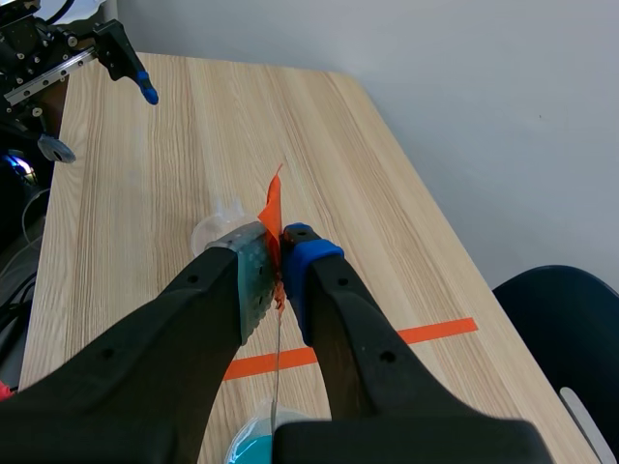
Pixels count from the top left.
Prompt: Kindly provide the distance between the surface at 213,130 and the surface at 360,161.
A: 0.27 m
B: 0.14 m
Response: A: 0.27 m

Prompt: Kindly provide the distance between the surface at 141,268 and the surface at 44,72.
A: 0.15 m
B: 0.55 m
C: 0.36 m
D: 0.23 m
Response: D: 0.23 m

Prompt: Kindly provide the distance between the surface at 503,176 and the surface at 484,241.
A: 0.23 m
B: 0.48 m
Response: A: 0.23 m

